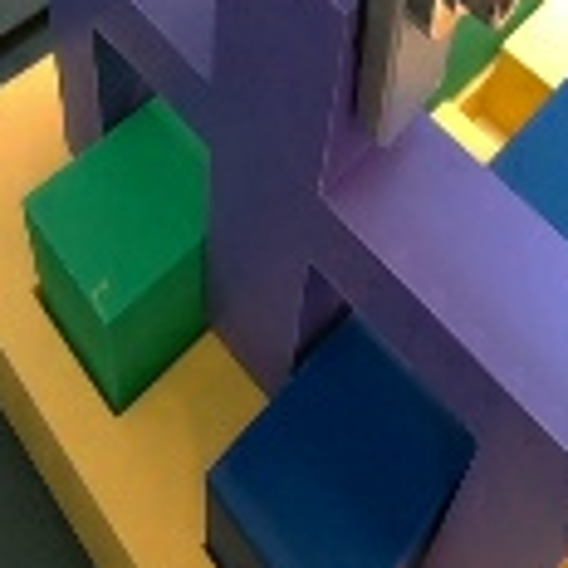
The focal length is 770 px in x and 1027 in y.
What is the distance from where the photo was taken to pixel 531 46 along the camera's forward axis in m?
0.273

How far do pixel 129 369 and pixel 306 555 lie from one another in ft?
0.197

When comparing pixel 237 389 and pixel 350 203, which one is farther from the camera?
pixel 237 389

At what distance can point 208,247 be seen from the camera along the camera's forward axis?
0.189 meters

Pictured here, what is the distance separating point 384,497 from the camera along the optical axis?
0.527 ft

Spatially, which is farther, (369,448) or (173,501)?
(173,501)

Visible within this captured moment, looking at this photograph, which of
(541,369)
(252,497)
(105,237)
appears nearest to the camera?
(541,369)

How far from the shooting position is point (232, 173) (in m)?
0.166

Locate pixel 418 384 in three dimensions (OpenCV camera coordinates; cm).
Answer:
(3.0, 1.6, 17.3)

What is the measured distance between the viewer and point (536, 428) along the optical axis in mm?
131

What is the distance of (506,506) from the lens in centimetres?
14.7

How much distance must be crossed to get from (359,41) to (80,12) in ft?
0.294

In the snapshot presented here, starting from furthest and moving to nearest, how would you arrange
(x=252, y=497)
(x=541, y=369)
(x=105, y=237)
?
(x=105, y=237), (x=252, y=497), (x=541, y=369)

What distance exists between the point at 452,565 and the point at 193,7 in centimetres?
10.8

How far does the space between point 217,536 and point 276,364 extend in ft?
0.114

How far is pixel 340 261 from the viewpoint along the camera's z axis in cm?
15.2

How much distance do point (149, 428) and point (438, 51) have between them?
0.104 meters

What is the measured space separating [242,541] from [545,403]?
64mm

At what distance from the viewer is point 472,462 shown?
0.150 meters

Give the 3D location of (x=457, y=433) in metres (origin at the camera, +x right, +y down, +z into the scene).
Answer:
(0.037, 0.024, 0.169)

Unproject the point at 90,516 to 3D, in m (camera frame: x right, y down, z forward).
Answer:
(-0.049, 0.044, 0.199)

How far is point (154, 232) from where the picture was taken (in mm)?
186

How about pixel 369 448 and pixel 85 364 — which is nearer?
pixel 369 448
